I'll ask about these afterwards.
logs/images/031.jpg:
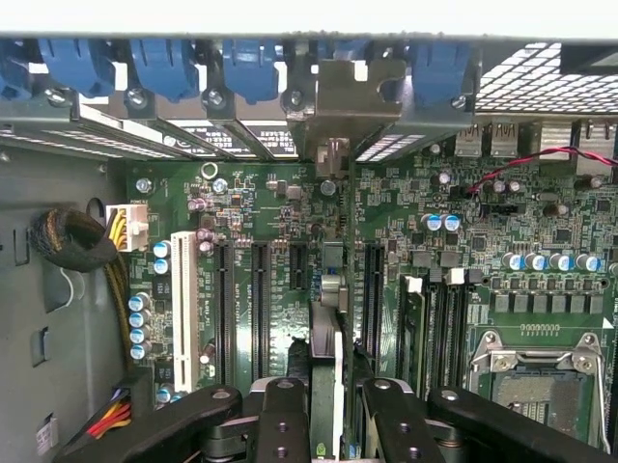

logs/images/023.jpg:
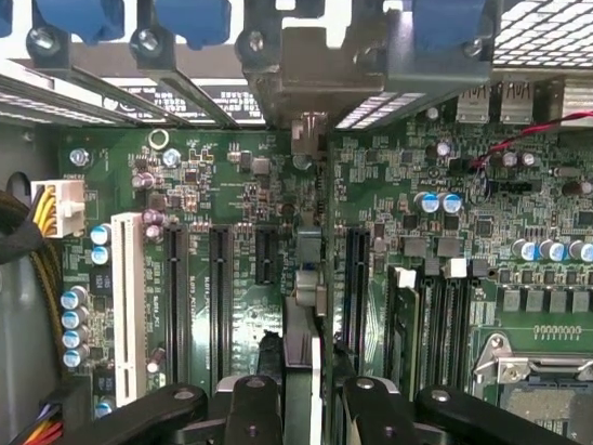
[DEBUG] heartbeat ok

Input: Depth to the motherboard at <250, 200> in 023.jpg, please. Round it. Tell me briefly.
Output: 0.19 m, roughly.
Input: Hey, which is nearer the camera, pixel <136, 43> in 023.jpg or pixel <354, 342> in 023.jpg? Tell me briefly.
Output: Going with pixel <136, 43> in 023.jpg.
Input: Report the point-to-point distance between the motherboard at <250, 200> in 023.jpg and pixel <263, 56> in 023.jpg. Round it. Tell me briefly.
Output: Roughly 0.11 m.
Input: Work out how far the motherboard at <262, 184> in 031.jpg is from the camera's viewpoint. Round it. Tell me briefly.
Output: 0.21 m from the camera.
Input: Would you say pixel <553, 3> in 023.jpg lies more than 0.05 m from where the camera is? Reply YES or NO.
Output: YES.
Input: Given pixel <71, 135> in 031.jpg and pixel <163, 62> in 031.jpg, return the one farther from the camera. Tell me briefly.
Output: Farther: pixel <71, 135> in 031.jpg
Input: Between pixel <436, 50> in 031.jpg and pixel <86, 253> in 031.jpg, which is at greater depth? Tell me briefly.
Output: I'd go with pixel <86, 253> in 031.jpg.
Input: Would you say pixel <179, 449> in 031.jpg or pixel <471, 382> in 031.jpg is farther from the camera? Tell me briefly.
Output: My answer is pixel <471, 382> in 031.jpg.
